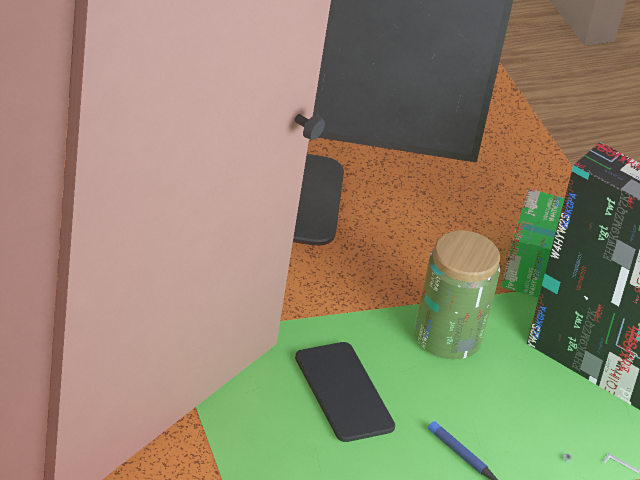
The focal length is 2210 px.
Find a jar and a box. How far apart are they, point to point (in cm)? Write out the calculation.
Jar: at (457, 295), depth ≈ 255.1 cm
Box: at (532, 243), depth ≈ 268.1 cm
Offset in the image plane ≈ 11.6 cm
Depth offset = 268.1 − 255.1 = 13.0 cm
Straight-line distance = √(offset in the image plane² + depth offset²) = √(11.6² + 13.0²) = 17.4 cm
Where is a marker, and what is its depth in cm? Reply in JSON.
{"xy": [461, 450], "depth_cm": 250.0}
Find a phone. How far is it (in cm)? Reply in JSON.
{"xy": [345, 392], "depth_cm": 255.0}
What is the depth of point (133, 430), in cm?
241.1
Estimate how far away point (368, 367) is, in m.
2.598
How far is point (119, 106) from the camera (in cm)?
204.7
